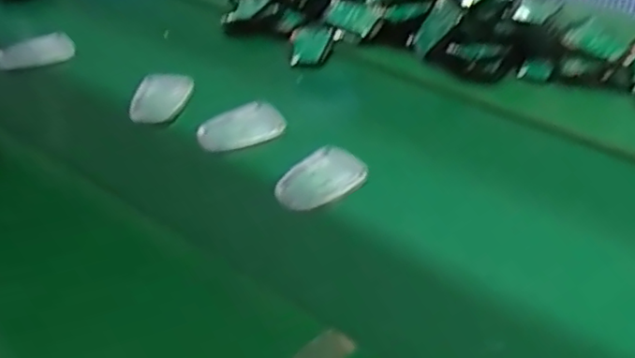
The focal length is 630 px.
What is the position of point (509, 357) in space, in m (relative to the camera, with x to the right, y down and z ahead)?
(0.162, 0.151, 0.536)

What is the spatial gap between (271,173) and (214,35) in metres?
0.342

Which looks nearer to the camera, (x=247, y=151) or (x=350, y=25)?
(x=247, y=151)

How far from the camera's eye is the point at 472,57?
849 mm

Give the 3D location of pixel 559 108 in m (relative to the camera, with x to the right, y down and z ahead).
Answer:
(0.322, -0.094, 0.842)

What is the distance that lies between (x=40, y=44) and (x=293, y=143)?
1.503 ft

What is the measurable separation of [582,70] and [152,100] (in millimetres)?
567

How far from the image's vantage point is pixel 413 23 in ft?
2.985

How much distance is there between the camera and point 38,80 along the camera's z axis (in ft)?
2.736

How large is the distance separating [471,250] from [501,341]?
7.35 inches

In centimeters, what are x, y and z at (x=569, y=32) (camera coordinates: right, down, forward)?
(34.9, -20.3, 87.6)

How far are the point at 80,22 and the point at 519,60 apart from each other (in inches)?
27.68

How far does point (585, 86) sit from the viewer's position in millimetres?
838

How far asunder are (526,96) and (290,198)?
0.387 m

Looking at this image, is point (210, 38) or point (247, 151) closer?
point (247, 151)

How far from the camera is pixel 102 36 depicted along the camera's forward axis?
3.351 ft

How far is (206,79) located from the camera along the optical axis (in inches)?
43.09

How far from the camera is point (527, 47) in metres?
0.866

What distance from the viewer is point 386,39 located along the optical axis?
90.8cm

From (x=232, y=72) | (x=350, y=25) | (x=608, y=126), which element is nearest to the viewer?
(x=608, y=126)

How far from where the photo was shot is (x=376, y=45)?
911mm

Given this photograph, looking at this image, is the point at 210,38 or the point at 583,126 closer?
the point at 583,126

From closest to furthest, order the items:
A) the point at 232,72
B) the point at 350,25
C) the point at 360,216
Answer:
1. the point at 360,216
2. the point at 350,25
3. the point at 232,72
